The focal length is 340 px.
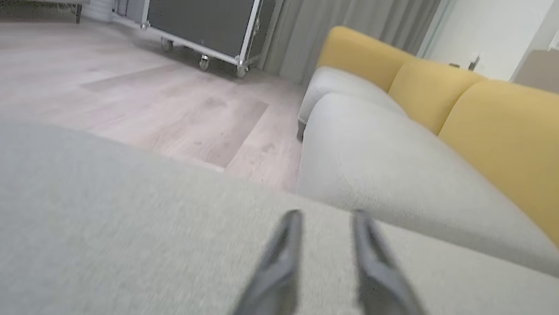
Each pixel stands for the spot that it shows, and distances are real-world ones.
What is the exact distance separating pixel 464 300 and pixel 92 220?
0.324 meters

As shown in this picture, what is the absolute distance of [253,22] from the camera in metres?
2.460

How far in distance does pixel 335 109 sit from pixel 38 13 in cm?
237.2

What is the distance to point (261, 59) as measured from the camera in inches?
140.30

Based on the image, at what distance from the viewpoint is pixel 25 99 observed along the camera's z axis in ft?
4.181

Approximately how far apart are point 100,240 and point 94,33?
8.801 feet

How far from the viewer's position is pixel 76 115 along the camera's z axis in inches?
50.79

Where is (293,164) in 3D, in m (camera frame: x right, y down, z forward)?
(0.064, 0.034, 1.533)

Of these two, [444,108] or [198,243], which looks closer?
[198,243]

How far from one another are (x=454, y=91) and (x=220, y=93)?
1374 millimetres

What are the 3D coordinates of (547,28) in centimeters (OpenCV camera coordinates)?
(134.4, -65.9, 157.3)

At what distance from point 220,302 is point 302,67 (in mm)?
3565

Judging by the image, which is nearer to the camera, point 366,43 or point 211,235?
point 211,235

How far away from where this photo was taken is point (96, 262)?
222mm

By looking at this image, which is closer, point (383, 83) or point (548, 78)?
point (548, 78)

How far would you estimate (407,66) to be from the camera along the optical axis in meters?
2.485

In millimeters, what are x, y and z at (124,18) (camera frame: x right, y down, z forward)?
(-1408, -1261, 3411)

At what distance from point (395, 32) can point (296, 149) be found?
94.28 inches

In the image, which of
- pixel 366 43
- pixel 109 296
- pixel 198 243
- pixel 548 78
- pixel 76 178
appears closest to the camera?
pixel 109 296

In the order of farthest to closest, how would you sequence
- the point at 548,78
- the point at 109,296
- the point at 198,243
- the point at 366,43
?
the point at 366,43, the point at 548,78, the point at 198,243, the point at 109,296

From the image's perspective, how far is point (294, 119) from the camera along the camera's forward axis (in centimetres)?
224.5

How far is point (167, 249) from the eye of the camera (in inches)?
9.79

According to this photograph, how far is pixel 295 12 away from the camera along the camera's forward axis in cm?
346.5
